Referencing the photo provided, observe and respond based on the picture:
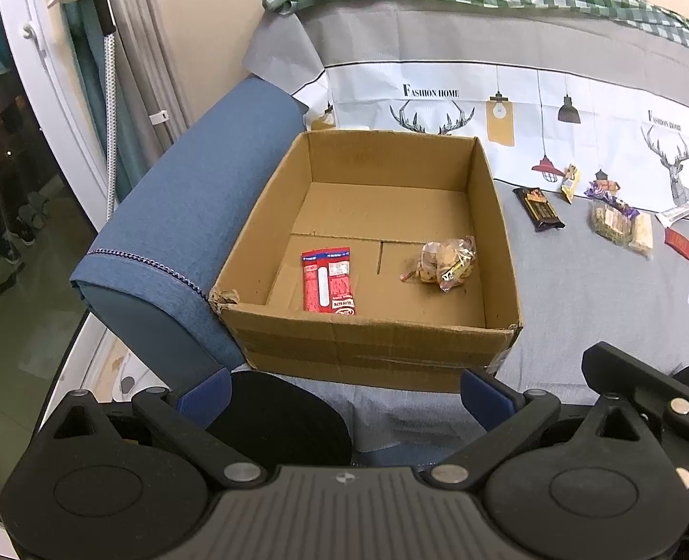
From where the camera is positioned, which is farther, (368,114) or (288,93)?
(368,114)

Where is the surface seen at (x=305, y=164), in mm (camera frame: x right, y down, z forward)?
(-64, -186, 549)

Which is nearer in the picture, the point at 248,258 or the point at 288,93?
the point at 248,258

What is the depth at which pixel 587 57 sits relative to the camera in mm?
542

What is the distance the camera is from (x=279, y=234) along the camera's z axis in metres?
0.472

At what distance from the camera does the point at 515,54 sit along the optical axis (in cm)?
59.2

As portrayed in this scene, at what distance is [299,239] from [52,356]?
3.174 feet

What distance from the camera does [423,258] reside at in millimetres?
416

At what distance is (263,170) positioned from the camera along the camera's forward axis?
483 mm

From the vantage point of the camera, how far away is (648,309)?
1.269ft

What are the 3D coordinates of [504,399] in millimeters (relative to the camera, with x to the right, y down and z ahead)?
(51, 38, 100)

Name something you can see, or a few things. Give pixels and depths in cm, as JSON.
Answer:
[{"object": "red packet", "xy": [328, 280], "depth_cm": 43.5}, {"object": "cardboard box", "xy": [367, 332], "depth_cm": 29.8}, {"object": "sofa cover", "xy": [595, 309], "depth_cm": 40.5}]

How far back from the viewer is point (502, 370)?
0.372 metres

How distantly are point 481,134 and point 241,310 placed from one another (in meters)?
0.637

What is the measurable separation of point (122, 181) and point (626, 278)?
45.95 inches

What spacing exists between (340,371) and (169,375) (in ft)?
0.805

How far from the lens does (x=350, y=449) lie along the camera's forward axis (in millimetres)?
377
